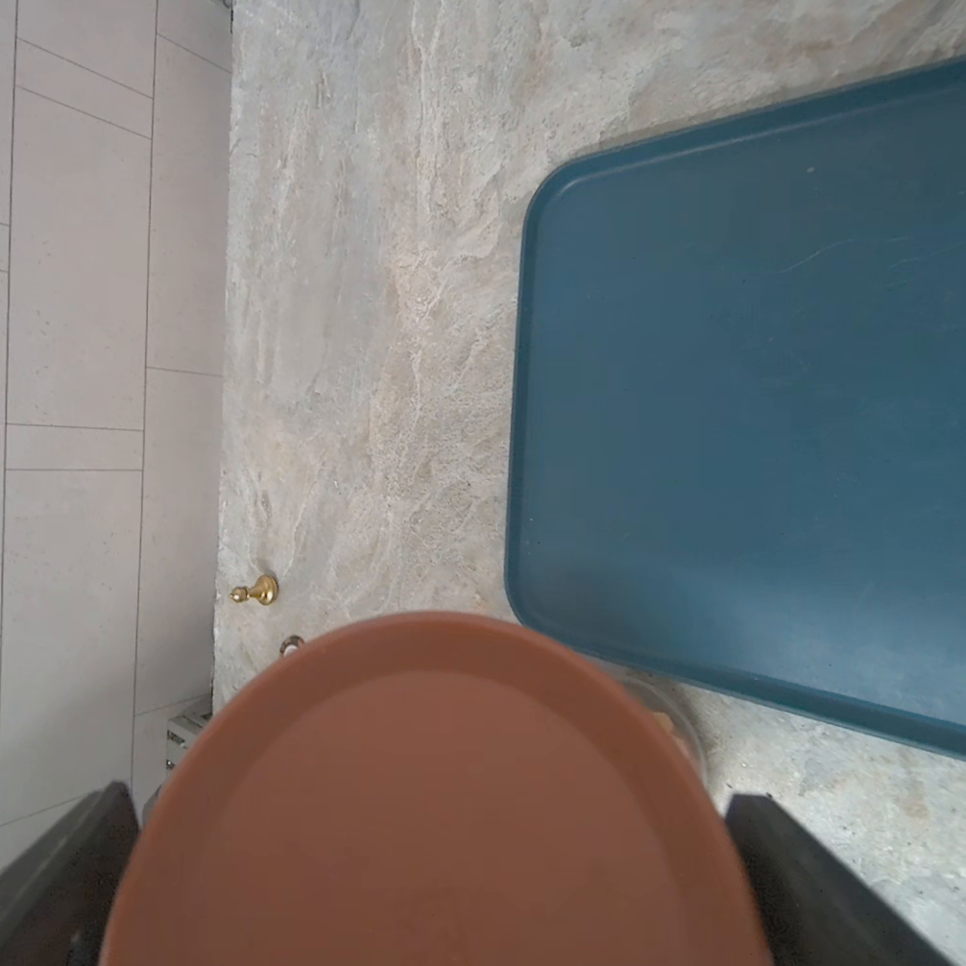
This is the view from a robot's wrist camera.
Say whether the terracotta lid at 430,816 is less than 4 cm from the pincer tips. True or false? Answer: True.
